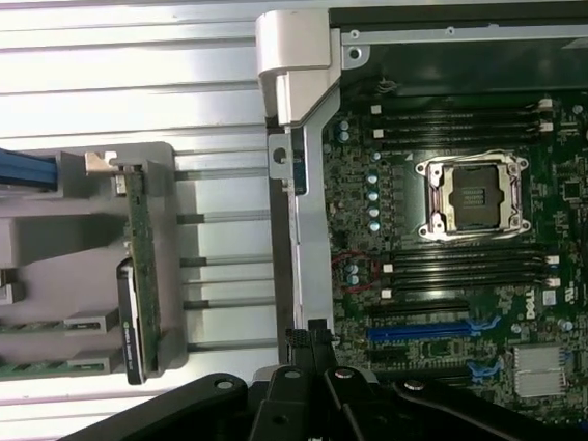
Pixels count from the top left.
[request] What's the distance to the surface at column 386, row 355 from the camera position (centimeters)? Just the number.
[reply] 36.4
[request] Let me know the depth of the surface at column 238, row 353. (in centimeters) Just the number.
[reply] 38.0
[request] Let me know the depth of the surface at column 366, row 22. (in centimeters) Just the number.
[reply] 20.7
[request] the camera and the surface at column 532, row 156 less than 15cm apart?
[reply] no
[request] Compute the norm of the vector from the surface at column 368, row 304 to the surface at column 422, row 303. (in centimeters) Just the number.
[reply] 4.8
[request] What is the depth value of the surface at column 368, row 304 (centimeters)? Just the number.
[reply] 36.3
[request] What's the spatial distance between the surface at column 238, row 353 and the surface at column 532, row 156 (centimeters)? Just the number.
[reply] 32.2
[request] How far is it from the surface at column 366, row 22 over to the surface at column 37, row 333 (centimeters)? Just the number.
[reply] 36.0
